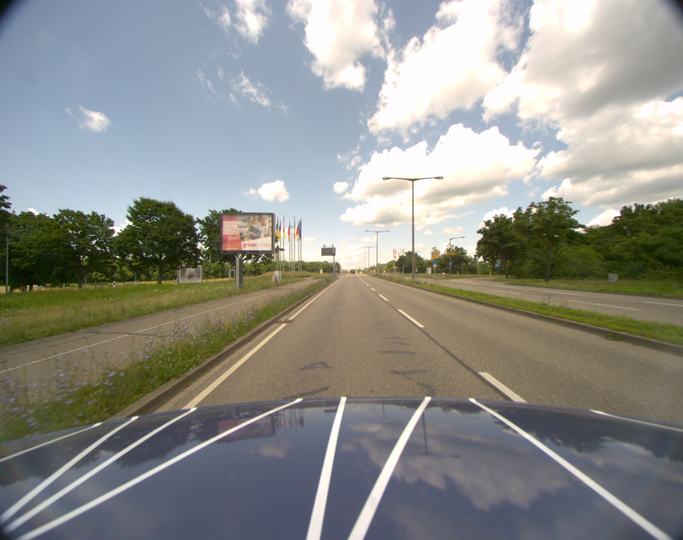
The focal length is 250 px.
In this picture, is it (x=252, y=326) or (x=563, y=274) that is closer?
(x=252, y=326)

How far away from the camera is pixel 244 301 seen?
1264 centimetres

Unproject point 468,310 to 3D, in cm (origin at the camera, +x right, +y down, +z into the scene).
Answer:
(479, 153, 934)

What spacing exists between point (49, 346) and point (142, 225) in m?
37.7

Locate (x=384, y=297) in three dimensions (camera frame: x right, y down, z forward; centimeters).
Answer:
(247, 160, 1428)

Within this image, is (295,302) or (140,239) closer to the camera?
(295,302)

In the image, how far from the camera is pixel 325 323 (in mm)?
7907

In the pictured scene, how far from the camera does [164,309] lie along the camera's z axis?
30.5 ft

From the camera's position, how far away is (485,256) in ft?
219

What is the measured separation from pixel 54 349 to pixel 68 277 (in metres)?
53.1

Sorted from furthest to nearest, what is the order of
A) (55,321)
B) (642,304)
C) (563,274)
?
(563,274), (642,304), (55,321)

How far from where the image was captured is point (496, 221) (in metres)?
45.7

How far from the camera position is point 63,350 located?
5045 mm

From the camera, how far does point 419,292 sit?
55.4ft

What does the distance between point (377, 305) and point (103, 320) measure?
938 cm

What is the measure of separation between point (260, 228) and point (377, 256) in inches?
1682

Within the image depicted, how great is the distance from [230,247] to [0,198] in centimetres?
2792

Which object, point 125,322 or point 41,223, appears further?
point 41,223

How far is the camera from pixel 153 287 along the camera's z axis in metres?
23.4

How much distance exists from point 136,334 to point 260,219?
12.3 m

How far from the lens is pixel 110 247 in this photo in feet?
128

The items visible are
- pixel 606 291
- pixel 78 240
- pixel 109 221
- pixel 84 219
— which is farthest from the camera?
pixel 109 221

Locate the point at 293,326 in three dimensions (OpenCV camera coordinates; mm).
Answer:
(-1480, 1746, 7697)
